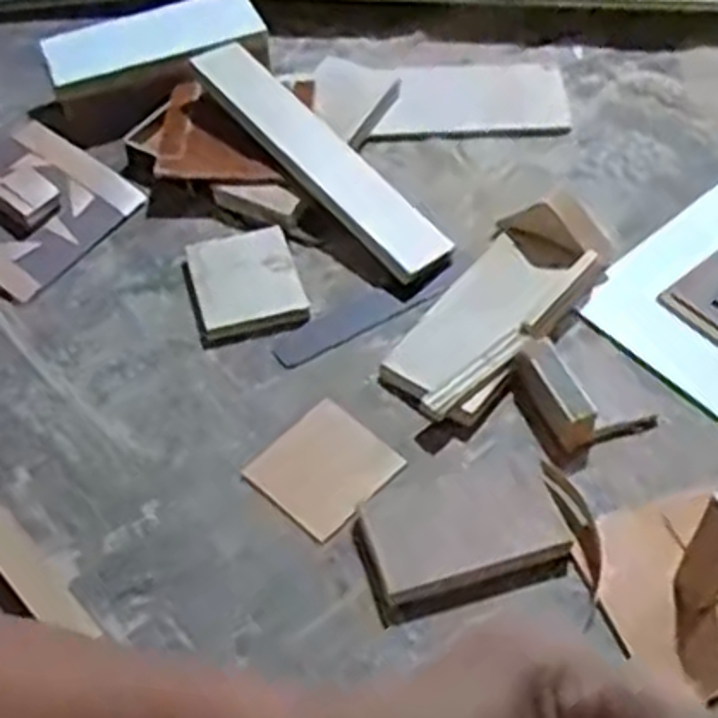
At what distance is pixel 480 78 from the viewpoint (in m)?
0.80

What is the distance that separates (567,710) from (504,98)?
1.909ft

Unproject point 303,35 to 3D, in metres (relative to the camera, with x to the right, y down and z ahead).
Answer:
(-0.048, -0.274, 0.849)

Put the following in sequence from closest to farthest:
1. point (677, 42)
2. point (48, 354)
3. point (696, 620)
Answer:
point (696, 620)
point (48, 354)
point (677, 42)

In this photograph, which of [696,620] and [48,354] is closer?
[696,620]

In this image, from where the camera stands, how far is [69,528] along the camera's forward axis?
1.893 ft

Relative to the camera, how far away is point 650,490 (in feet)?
1.93

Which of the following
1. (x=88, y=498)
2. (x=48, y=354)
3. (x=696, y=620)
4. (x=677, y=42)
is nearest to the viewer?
(x=696, y=620)

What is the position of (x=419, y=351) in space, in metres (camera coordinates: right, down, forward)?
(0.037, -0.005, 0.640)

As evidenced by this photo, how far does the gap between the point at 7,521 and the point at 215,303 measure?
190 millimetres

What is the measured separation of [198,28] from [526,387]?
0.38 m

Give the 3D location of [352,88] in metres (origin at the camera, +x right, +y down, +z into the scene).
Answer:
(-0.006, -0.206, 0.767)

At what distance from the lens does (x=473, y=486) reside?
0.59m

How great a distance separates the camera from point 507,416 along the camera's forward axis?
2.079ft

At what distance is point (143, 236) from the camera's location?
0.71 meters

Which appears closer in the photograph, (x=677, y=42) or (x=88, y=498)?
(x=88, y=498)

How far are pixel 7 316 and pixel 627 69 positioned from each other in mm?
517

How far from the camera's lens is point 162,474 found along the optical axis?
0.59 metres

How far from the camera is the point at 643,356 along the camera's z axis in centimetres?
64.4

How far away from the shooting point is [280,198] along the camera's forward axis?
2.306 ft

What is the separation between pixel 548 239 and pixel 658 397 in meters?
0.12

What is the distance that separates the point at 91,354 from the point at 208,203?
0.14m
